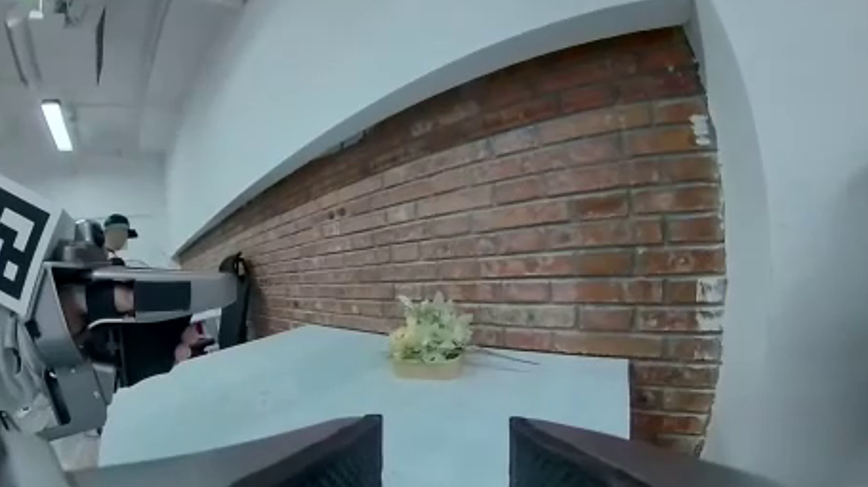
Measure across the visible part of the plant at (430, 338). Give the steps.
Actual size ≈ 14.3 cm
Edges: (430, 298), (430, 363)
Apparent size = 363 - 298 = 65 px
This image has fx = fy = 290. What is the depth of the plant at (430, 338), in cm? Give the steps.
Distance from the camera = focal length × actual size / apparent size = 290 × 14.3 / 65 = 63.8 cm
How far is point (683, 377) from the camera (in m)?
0.475
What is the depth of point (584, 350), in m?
0.590
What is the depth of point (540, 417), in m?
0.409
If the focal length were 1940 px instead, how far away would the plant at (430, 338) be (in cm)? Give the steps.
Distance from the camera = focal length × actual size / apparent size = 1940 × 14.3 / 65 = 426.8 cm
